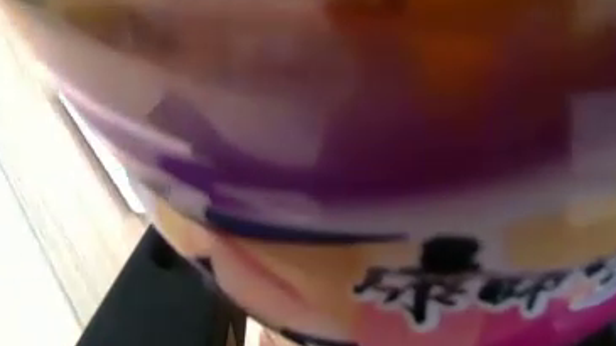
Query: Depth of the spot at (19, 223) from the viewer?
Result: Somewhere near 300 mm.
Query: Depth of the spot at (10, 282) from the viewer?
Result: Somewhere near 290 mm.
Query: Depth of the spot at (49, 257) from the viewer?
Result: Somewhere near 309 mm.
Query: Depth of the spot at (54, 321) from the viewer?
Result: Somewhere near 291 mm.
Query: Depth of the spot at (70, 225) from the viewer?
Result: Somewhere near 333 mm.
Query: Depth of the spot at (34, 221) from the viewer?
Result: Somewhere near 310 mm.
